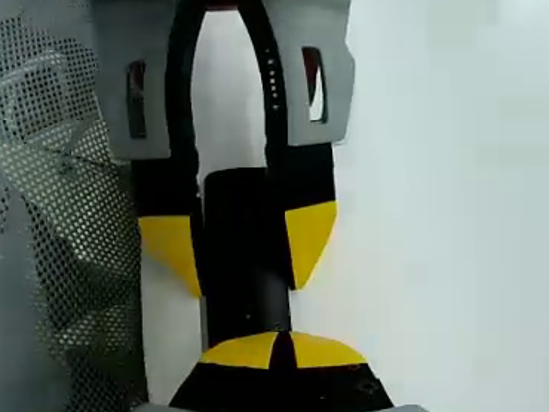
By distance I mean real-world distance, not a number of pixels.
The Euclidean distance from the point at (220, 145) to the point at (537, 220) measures 23.2 cm.
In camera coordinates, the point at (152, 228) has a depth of 11.9 cm.
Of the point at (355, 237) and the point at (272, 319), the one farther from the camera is the point at (355, 237).
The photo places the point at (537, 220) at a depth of 16.8 cm.
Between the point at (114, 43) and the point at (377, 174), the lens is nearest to the point at (114, 43).
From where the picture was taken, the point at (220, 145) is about 19.0 cm away.
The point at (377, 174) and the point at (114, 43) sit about 15.7 cm from each other.
